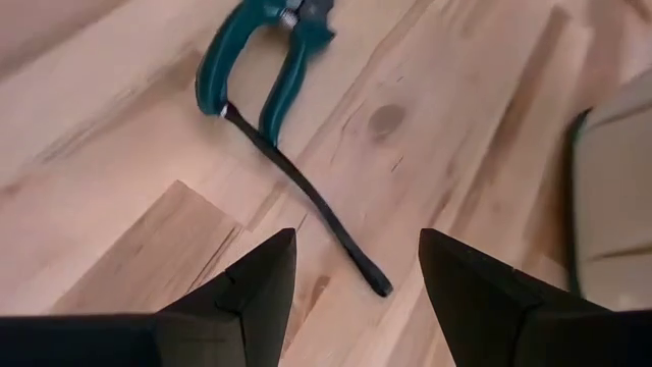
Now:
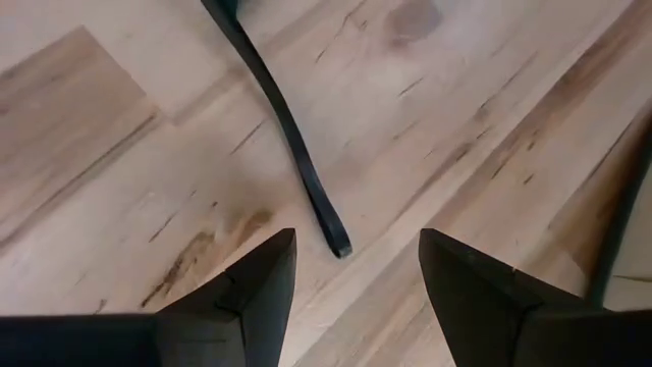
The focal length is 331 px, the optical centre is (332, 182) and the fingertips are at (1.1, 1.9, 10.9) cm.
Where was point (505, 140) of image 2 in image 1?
[472, 184]
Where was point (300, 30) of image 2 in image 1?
[315, 145]
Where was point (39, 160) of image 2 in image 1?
[170, 274]
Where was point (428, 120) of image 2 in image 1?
[415, 185]
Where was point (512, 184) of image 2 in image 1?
[487, 213]
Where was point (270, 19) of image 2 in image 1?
[294, 143]
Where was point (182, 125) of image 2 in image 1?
[254, 230]
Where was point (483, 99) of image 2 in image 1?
[447, 160]
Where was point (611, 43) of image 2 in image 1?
[517, 103]
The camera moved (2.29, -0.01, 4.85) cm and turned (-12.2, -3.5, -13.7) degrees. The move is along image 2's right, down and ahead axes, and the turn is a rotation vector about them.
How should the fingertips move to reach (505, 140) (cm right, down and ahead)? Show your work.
In image 1: (472, 184)
Lens distortion: small
Without the rotation = (472, 184) rotated by (12.2, 3.5, 13.7) degrees = (502, 150)
Parallax in y = 150 − 140 = 10 px
Pixels from centre = 150 − 182 = -32 px
Depth = (focal length × move down − pixels from centre × move ahead) ÷ parallax = (331 × (-0.01) − (-32) × 4.85) ÷ 10 = (-3.31 − (-155.2)) ÷ 10 = 151.89 ÷ 10 = 15.2 cm
Right of the camera = (x − centre x) × depth ÷ focal length = (505 − 332) × 15.2 ÷ 331 = 7.9 cm
Down from the camera = (y − centre y) × depth ÷ focal length = (140 − 182) × 15.2 ÷ 331 = -1.9 cm
From the fingertips = (right, down, depth) − fingertips = (7.9, -1.9, 15.2) − (1.1, 1.9, 10.9) = (6.8, -3.8, 4.3) cm
If I closed now, would that point be between the fingertips? no
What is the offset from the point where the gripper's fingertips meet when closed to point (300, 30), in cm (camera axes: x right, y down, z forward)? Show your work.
In image 1: (315, 145)
Lens distortion: small
Without the rotation = (315, 145) rotated by (12.2, 3.5, 13.7) degrees = (353, 71)
Parallax in x = 353 − 300 = 53 px
Pixels from centre = 353 − 332 = 21 px
Depth = (focal length × move right − pixels from centre × move ahead) ÷ parallax = (331 × 2.29 − 21 × 4.85) ÷ 53 = (757.99 − 101.85) ÷ 53 = 656.14 ÷ 53 = 12.4 cm
Right of the camera = (x − centre x) × depth ÷ focal length = (300 − 332) × 12.4 ÷ 331 = -1.2 cm
Down from the camera = (y − centre y) × depth ÷ focal length = (30 − 182) × 12.4 ÷ 331 = -5.7 cm
From the fingertips = (right, down, depth) − fingertips = (-1.2, -5.7, 12.4) − (1.1, 1.9, 10.9) = (-2.3, -7.6, 1.5) cm
If I closed now, would that point be between the fingertips? no
